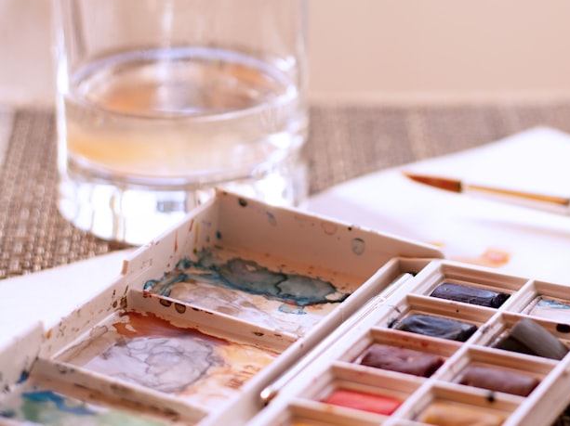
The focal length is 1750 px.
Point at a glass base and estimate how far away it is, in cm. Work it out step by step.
Position in the image: (160, 203)
Edges: (61, 214), (305, 187)
Size in the image = √((305 − 61)² + (214 − 187)²) = 245 px
Actual size ≈ 6.9 cm
Depth = focal length × actual size / size in the image = 1750 × 6.9 / 245 = 49.3 cm
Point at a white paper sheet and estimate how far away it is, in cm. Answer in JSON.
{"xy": [539, 228], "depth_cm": 50.3}
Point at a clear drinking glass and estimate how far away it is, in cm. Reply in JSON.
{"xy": [178, 52], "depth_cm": 53.3}
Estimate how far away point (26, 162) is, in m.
0.54
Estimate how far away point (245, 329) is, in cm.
41.5
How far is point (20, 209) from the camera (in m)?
0.51
